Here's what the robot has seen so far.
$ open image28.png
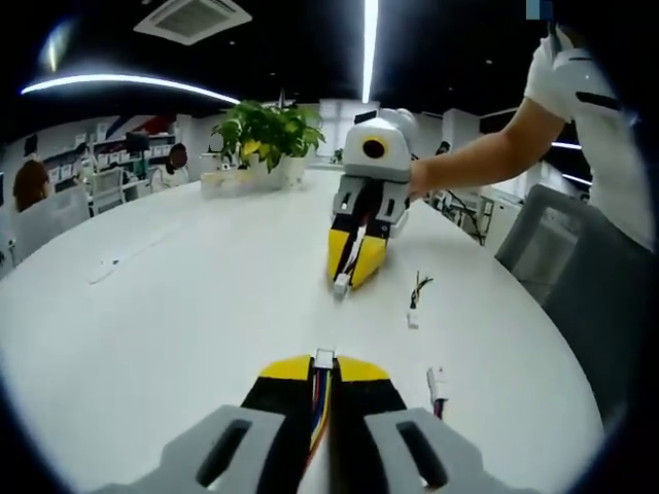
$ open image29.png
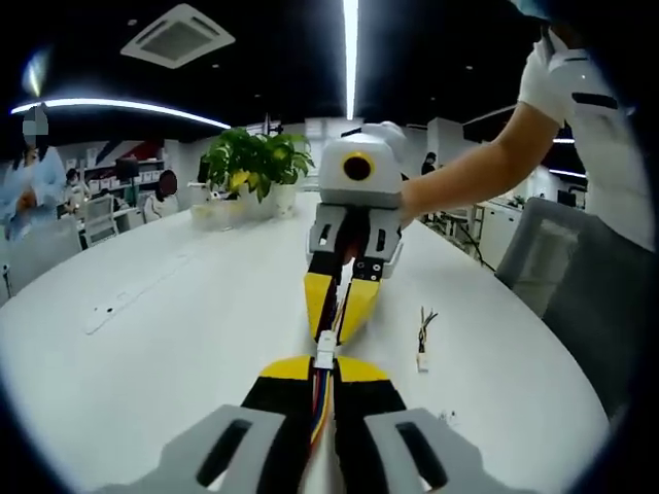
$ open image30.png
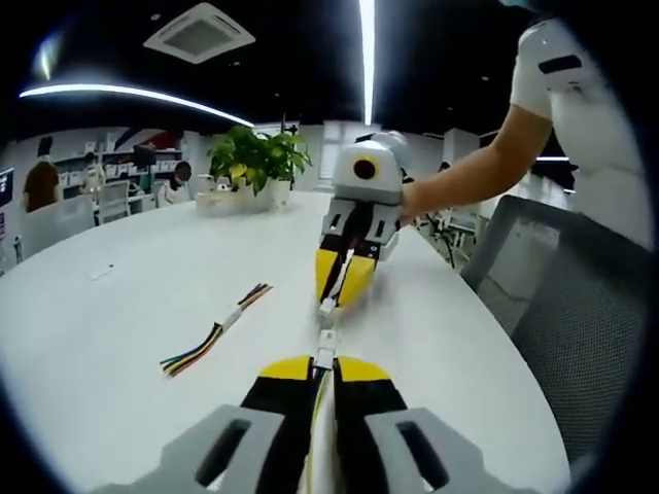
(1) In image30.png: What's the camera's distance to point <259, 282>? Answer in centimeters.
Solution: 26.5 cm
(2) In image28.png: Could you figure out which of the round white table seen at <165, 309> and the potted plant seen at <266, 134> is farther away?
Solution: the potted plant
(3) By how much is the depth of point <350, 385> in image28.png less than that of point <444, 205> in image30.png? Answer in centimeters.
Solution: 22.8 cm
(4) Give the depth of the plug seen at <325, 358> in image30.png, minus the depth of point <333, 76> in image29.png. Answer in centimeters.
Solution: -273.5 cm
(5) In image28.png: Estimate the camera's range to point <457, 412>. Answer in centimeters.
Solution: 8.7 cm
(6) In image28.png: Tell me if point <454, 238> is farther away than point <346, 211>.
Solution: yes
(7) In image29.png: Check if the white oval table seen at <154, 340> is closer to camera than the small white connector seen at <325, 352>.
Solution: no
